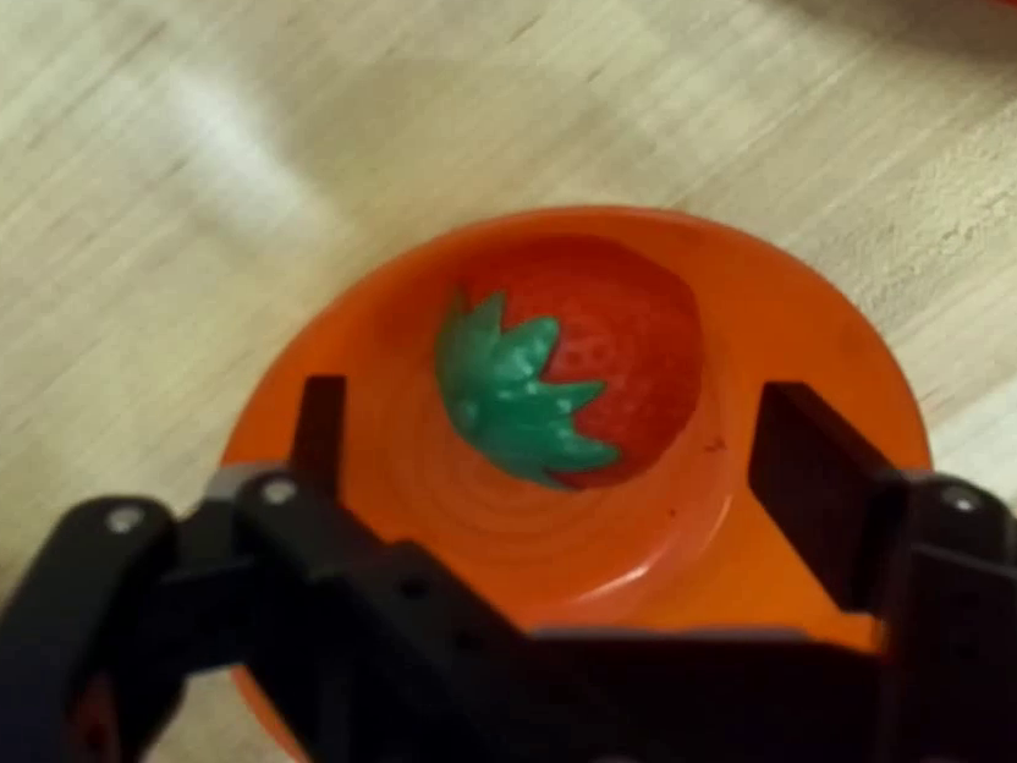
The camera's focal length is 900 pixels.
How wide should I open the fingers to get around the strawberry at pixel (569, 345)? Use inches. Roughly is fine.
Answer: 2 inches.
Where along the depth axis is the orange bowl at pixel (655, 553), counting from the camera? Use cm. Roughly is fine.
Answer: 19 centimeters.
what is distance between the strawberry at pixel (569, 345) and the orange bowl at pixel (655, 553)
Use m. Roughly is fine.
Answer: 0.07 meters.
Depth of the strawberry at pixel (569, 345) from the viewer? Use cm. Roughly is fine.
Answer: 16 centimeters.
